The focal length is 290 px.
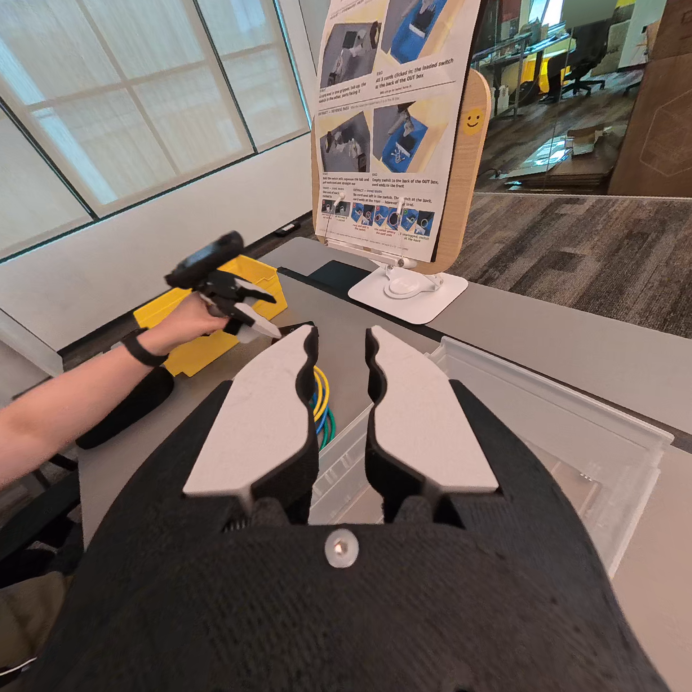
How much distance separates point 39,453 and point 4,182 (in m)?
2.750

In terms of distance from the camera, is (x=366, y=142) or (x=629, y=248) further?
(x=629, y=248)

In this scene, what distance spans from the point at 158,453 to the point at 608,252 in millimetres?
2254

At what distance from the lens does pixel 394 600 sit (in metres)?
0.044

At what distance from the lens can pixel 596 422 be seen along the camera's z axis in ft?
0.887

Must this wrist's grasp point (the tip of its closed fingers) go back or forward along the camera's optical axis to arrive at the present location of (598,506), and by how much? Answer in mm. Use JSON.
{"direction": "forward", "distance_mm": 124}

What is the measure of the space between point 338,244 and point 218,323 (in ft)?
0.843

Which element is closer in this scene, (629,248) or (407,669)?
(407,669)

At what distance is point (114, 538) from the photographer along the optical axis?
0.181 ft

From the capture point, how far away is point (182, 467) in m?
0.068

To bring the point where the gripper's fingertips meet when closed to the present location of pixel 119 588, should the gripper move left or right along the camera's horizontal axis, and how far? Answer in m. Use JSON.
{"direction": "left", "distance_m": 0.036}

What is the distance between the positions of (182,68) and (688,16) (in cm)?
320.2

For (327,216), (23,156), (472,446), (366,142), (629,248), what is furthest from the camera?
(23,156)

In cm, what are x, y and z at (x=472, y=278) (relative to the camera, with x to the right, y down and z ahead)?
(77.1, -41.4, 176.7)

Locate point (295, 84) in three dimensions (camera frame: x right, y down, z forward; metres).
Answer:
(-0.506, -2.627, 2.921)

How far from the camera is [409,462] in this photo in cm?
6.9

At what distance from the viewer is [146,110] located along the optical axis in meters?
2.290

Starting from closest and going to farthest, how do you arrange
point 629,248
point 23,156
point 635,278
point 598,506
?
point 598,506 → point 635,278 → point 629,248 → point 23,156

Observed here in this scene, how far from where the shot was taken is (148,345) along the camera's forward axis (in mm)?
437

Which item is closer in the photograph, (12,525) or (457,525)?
(457,525)

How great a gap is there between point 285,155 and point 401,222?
325.3 centimetres

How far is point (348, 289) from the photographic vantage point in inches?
27.17

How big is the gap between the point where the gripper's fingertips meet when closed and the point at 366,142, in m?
0.430

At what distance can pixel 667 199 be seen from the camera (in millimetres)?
1852

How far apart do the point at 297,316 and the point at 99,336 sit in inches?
108.79

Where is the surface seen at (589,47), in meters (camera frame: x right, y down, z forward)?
(3.254, -3.987, 3.881)

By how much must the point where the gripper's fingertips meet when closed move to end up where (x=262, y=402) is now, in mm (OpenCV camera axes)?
(-23, 24, -59)
